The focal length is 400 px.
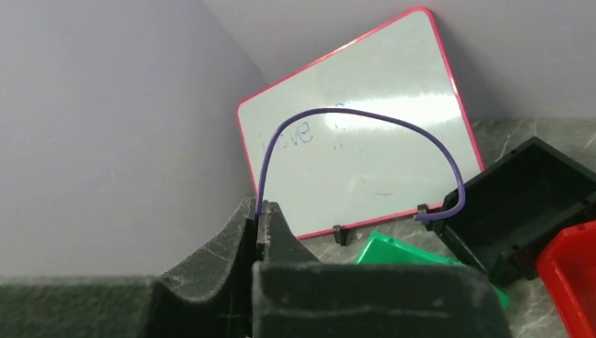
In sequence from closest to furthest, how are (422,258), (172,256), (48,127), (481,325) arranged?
(481,325)
(422,258)
(48,127)
(172,256)

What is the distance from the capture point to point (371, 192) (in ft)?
2.180

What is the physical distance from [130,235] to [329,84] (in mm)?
478

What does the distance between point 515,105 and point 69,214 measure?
0.784 metres

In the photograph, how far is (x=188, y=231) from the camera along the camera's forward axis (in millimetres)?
852

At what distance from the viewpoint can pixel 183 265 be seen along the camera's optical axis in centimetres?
8.5

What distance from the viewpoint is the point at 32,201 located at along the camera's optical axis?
640 mm

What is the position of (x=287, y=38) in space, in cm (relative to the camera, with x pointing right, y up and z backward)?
(-2.4, 27.0, -81.5)

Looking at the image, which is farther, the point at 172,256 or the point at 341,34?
the point at 172,256

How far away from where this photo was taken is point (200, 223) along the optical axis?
2.865 ft

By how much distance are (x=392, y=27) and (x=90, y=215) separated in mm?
619

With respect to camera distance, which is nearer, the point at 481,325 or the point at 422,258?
the point at 481,325

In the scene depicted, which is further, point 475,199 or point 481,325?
point 475,199

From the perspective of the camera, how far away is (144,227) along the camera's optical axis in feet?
2.566

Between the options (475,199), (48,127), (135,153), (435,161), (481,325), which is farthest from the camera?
(135,153)

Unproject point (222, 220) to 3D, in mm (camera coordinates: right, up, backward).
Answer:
(-174, -118, -913)

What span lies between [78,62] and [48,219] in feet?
0.913

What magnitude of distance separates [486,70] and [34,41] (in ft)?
2.411

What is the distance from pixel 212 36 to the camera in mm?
865

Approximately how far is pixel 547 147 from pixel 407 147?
0.600 feet

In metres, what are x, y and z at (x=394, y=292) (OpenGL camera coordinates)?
(0.008, -0.010, -0.033)

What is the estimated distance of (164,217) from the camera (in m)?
0.811

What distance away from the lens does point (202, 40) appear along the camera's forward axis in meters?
0.848
